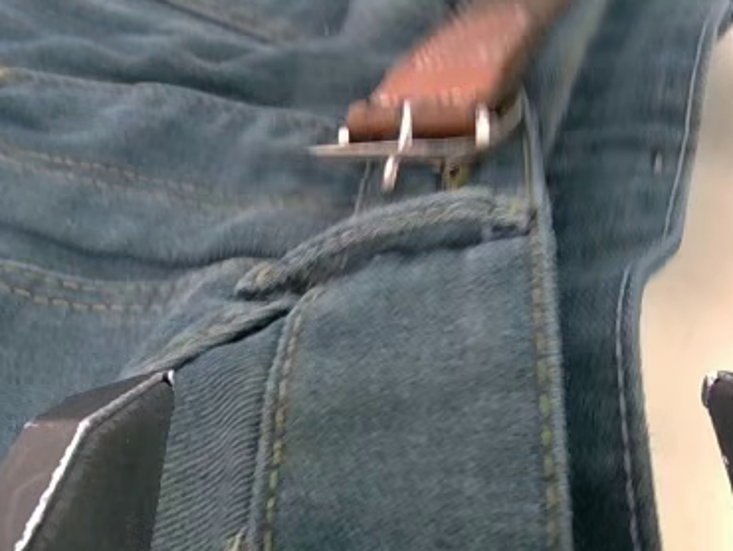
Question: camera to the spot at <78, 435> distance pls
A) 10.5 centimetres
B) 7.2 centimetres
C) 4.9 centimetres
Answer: B) 7.2 centimetres

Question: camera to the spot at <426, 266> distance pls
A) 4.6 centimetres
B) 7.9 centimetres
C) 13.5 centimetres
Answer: C) 13.5 centimetres

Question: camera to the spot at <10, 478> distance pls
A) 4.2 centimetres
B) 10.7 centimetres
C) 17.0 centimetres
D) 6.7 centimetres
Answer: D) 6.7 centimetres

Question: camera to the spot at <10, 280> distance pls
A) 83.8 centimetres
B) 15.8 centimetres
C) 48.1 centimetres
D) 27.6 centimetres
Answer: B) 15.8 centimetres

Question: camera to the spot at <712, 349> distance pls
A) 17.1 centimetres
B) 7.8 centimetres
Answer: A) 17.1 centimetres

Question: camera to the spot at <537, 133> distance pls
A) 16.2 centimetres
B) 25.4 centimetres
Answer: A) 16.2 centimetres

